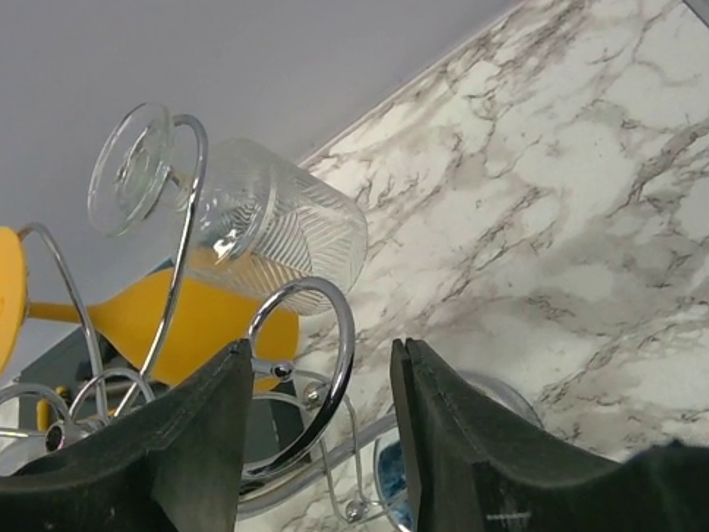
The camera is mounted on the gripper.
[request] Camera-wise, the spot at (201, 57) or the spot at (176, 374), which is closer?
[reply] The spot at (176, 374) is nearer.
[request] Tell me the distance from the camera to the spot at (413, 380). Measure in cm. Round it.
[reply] Roughly 12 cm from the viewpoint.
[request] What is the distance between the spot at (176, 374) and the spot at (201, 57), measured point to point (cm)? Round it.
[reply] They're about 33 cm apart.
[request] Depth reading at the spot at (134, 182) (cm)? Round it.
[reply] 22 cm.
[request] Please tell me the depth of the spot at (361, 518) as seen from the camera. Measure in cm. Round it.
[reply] Roughly 49 cm.
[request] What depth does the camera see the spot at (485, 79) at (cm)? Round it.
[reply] The camera is 56 cm from the spot at (485, 79).
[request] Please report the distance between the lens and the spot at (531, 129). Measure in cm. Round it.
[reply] I'd say 52 cm.
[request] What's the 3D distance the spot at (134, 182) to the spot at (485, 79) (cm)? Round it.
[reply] The distance is about 43 cm.
